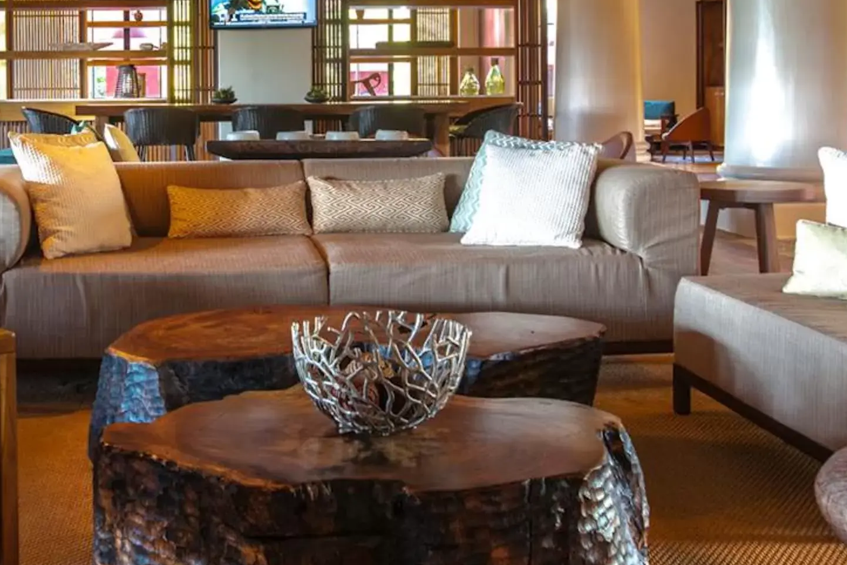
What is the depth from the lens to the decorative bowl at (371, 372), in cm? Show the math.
Edges: (291, 347), (469, 347)
Real size across the line of sight ≈ 32.8 cm
Size in the image = 469 − 291 = 178 px
Focal length ≈ 1090 px
Distance = focal length × real size ÷ size in the image = 1090 × 32.8 ÷ 178 = 200.9 cm
